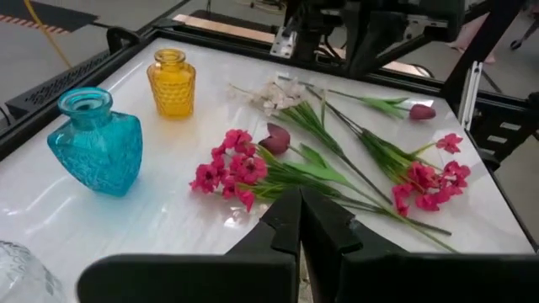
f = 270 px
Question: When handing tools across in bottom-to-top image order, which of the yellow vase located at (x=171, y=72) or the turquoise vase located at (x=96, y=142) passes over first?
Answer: the turquoise vase

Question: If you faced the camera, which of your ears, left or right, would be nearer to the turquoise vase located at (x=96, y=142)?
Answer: right

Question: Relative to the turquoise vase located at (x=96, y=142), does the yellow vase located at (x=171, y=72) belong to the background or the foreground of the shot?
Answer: the background

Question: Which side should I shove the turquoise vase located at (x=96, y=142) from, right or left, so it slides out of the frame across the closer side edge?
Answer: right

